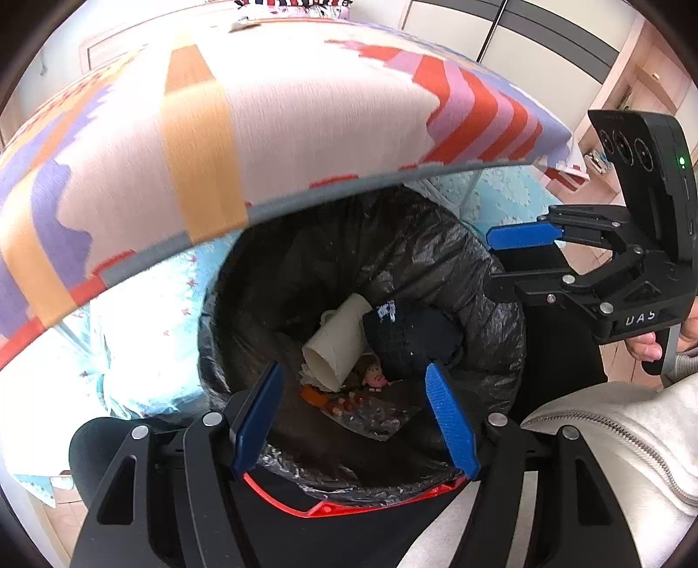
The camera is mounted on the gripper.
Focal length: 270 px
<question>Estimate the true distance between the spot at pixel [399, 89] and the cream cardboard tube at [336, 345]. (in centimeters)
Write 'NOT_FOUND' for anything that's not in the picture.</question>
<answer>about 22 centimetres</answer>
<question>Distance of the spot at pixel [151, 345] from the lens, in centimeters?</question>
<answer>about 26 centimetres</answer>
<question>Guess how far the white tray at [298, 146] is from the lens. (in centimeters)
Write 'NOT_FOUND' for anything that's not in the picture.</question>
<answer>NOT_FOUND</answer>
<question>Let me know the depth of the spot at pixel [392, 295]. (in centimeters)</question>
<answer>about 29 centimetres</answer>
<question>Find a crinkled black plastic bag and give the pixel. Write 'NOT_FOUND' for anything that's not in the picture.</question>
<answer>[476, 262]</answer>
